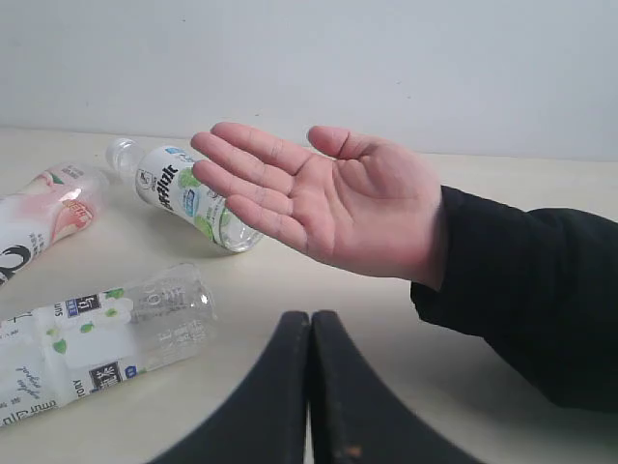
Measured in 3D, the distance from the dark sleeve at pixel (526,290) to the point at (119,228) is 379 millimetres.
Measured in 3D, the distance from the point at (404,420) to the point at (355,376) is 15 millimetres.
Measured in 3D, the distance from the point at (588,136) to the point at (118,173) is 591 millimetres.
